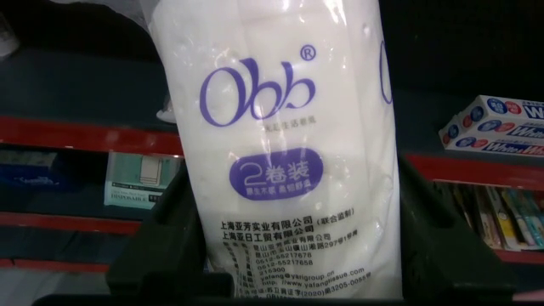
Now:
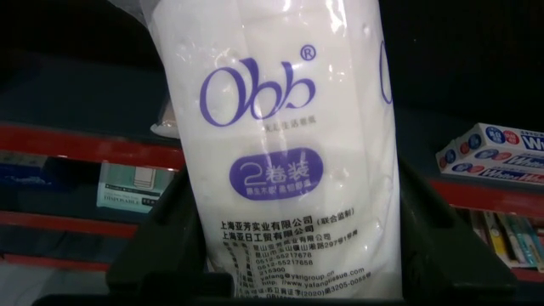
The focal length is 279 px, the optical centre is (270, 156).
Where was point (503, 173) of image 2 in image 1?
[507, 147]
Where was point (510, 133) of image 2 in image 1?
[512, 103]
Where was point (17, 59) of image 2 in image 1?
[24, 57]
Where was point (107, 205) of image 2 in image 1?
[114, 203]
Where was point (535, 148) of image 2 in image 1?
[537, 117]
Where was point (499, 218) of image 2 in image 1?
[505, 201]
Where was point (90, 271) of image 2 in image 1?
[99, 273]
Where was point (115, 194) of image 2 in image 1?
[121, 192]
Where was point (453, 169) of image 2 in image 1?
[457, 144]
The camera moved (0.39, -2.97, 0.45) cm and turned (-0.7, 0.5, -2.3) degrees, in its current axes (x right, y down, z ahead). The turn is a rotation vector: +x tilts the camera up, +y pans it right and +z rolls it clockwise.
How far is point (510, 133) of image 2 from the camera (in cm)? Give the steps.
Match in image 1: (512, 103)
Lens distortion: small
Corrected for the turn = (512, 103) rotated by (0.7, -0.5, 2.3) degrees = (510, 110)
Shift in y = 110 − 133 = -23 px
Pixels from centre = 110 − 156 = -46 px
Depth = (focal length × move down − pixels from centre × move ahead) ÷ shift = (279 × (-2.97) − (-46) × 0.45) ÷ (-23) = (-828.63 − (-20.7)) ÷ (-23) = -807.93 ÷ (-23) = 35.1 cm
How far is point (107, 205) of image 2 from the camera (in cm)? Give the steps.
Match in image 1: (114, 203)
Lens distortion: small
Corrected for the turn = (114, 203) rotated by (0.7, -0.5, 2.3) degrees = (109, 193)
Shift in y = 193 − 205 = -12 px
Pixels from centre = 193 − 156 = 37 px
Depth = (focal length × move down − pixels from centre × move ahead) ÷ shift = (279 × (-2.97) − 37 × 0.45) ÷ (-12) = (-828.63 − 16.65) ÷ (-12) = -845.28 ÷ (-12) = 70.4 cm
